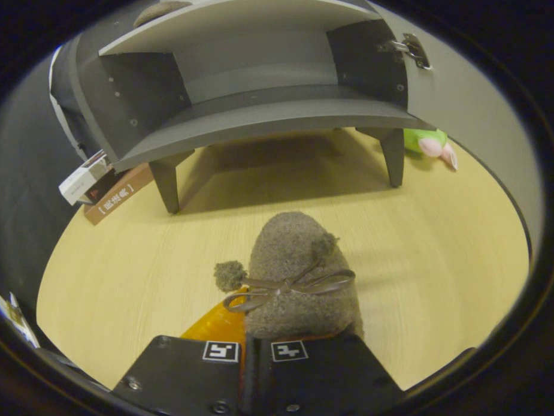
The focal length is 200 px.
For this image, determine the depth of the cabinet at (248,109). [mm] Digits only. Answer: 194
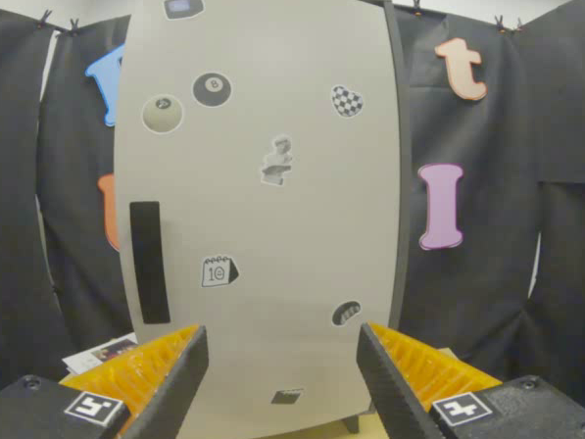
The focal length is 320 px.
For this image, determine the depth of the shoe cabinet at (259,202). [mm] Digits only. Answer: 321
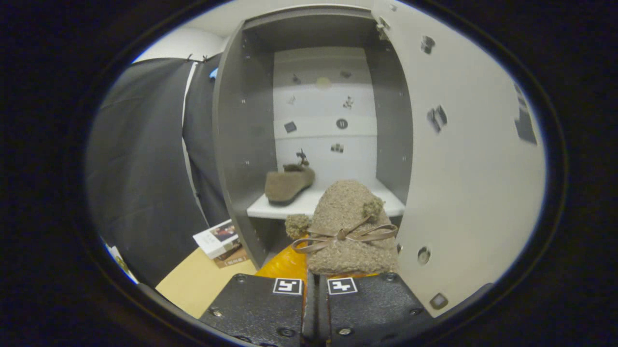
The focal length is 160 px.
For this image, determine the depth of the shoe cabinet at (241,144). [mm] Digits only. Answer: 310
